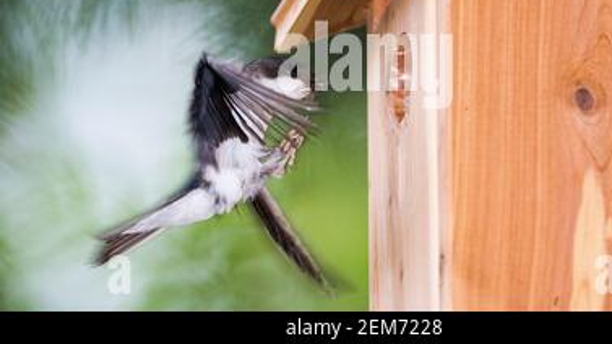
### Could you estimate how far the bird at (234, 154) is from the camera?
73.4 cm

